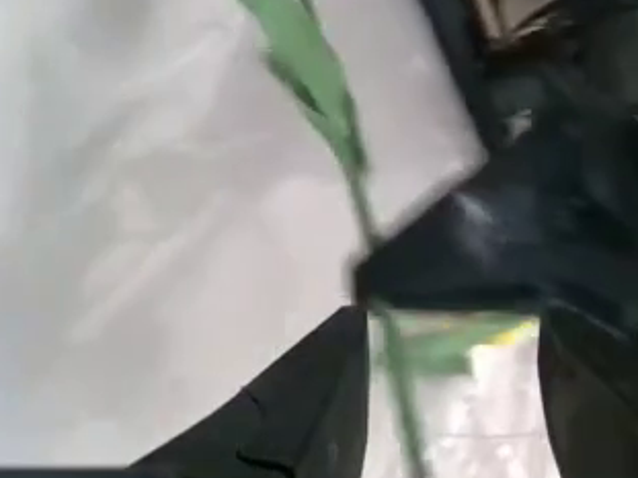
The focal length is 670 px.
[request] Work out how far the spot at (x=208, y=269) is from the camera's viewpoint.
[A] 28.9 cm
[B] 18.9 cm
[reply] [A]
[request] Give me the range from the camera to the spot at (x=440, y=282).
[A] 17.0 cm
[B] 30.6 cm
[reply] [A]
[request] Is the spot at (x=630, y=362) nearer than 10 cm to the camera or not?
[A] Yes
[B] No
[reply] [A]
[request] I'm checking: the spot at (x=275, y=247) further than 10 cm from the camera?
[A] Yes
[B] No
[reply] [A]
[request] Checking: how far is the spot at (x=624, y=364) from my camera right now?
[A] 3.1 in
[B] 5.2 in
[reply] [A]
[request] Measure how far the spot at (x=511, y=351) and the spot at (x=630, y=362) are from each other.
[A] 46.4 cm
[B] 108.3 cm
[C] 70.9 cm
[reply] [A]
